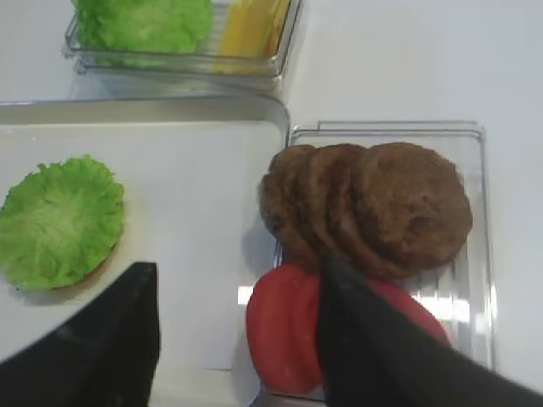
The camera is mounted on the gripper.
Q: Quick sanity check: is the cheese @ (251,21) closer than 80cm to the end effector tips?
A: Yes.
